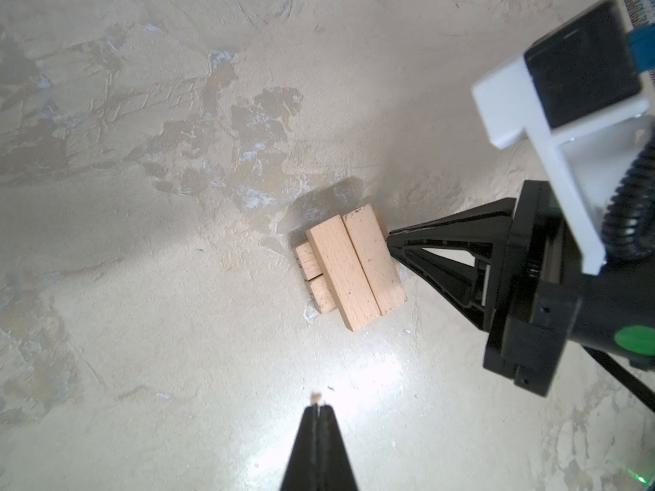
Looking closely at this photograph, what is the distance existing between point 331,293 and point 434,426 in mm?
154

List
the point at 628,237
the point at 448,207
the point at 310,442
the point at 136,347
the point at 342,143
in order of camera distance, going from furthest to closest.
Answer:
the point at 448,207, the point at 342,143, the point at 136,347, the point at 628,237, the point at 310,442

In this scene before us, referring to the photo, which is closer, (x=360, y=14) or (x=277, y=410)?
(x=277, y=410)

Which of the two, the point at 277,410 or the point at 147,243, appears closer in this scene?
the point at 147,243

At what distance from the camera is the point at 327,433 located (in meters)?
0.076

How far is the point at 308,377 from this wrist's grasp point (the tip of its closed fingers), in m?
0.129

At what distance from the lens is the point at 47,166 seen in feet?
0.543

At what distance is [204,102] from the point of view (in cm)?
19.6

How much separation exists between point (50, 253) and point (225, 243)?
0.103 m

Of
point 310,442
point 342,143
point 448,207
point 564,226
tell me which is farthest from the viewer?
point 448,207

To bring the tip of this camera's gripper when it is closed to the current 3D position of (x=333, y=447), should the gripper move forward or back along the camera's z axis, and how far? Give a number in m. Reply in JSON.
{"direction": "back", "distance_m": 0.024}

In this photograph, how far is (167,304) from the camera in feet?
0.607

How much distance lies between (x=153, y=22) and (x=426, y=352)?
1.057 feet

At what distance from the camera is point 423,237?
18.3 cm

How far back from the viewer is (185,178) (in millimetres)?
190

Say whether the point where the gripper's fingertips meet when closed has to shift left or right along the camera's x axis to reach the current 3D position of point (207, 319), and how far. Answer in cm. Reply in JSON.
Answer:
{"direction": "left", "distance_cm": 8.1}

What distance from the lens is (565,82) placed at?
0.334 ft

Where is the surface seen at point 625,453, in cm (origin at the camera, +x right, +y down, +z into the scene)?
(33.4, 21.7, 32.8)

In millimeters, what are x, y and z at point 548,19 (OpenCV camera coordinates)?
(253, -241, 315)

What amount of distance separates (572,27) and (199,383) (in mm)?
254

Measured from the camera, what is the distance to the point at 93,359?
6.75 inches

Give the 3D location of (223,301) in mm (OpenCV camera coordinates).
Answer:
(-75, 37, 197)

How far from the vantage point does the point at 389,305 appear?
0.207 metres

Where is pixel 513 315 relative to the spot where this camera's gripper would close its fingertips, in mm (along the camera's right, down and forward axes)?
(88, -18, 33)

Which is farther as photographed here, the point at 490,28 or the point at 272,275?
the point at 490,28

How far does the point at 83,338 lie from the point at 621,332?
0.931 feet

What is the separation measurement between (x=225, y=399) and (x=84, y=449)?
84 mm
